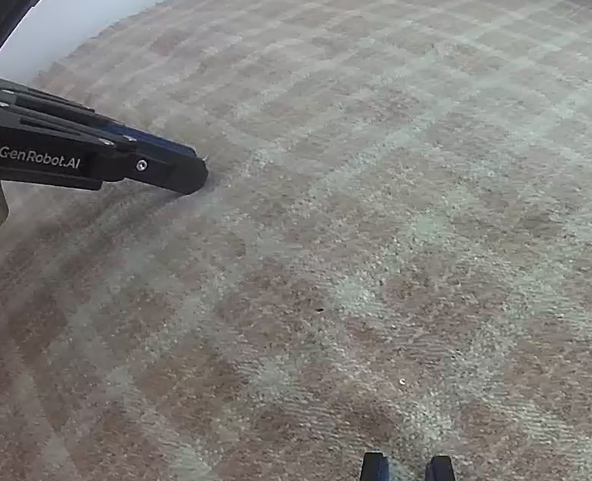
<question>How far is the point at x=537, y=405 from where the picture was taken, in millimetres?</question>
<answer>It's 116 millimetres away.</answer>
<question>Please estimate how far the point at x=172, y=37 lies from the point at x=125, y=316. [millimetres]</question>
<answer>Roughly 302 millimetres.</answer>
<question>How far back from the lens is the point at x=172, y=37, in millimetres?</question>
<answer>Roughly 387 millimetres.</answer>
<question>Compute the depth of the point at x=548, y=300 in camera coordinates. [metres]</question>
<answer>Roughly 0.139 metres.</answer>
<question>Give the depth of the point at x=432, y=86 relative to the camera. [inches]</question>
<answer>I'd say 9.6 inches.</answer>
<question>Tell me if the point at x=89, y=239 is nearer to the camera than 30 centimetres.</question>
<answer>yes</answer>
